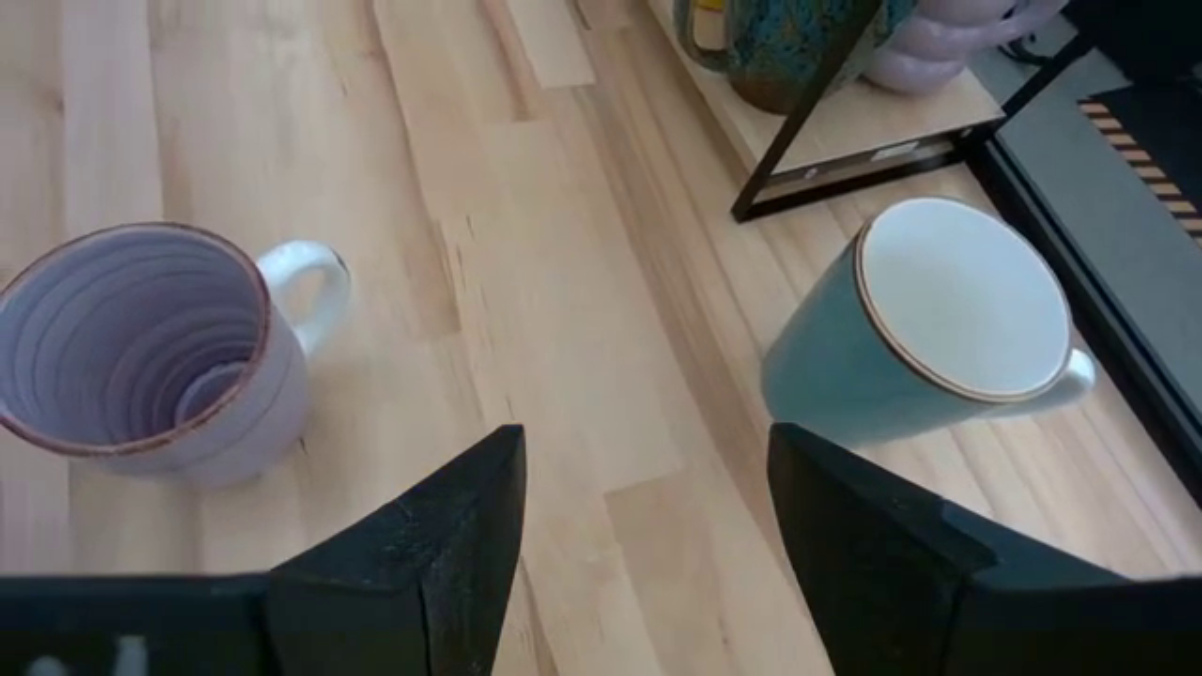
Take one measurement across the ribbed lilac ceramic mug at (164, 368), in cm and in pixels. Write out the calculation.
True size ≈ 8.9 cm
Edges: (151, 476), (183, 225)
Size in the image = √((183 - 151)² + (476 - 225)²) = 253 px
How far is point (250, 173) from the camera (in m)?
0.35
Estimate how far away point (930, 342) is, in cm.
23.8
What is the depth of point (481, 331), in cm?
33.4
